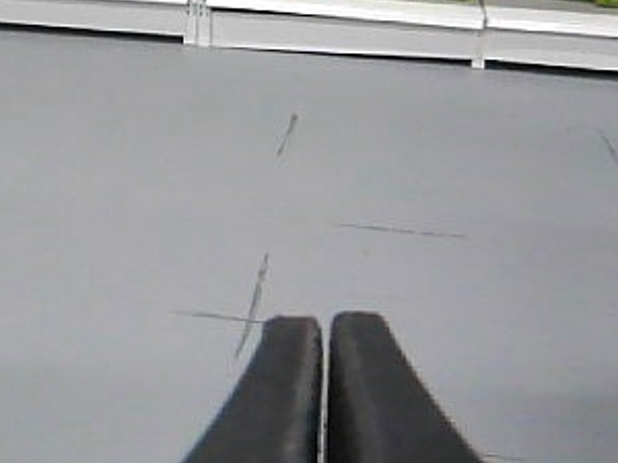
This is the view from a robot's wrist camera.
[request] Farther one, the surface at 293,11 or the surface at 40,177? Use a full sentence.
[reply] Measured from the camera, the farther of the surface at 293,11 and the surface at 40,177 is the surface at 293,11.
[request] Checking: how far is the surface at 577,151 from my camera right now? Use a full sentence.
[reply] The depth of the surface at 577,151 is 8.7 ft.
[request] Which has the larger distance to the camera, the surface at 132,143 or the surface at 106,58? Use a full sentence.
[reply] Of the surface at 132,143 and the surface at 106,58, the camera is farther from the surface at 106,58.
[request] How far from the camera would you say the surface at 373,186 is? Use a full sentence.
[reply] The surface at 373,186 has a depth from the camera of 7.8 ft.
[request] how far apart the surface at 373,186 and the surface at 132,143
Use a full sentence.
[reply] The Euclidean distance from the surface at 373,186 to the surface at 132,143 measures 2.0 ft.
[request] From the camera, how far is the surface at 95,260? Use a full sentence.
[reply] Measured from the camera, the surface at 95,260 is 6.6 ft away.
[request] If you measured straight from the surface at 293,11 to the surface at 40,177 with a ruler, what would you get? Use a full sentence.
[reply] Taking depth into account, the surface at 293,11 and the surface at 40,177 are 3.9 ft apart.
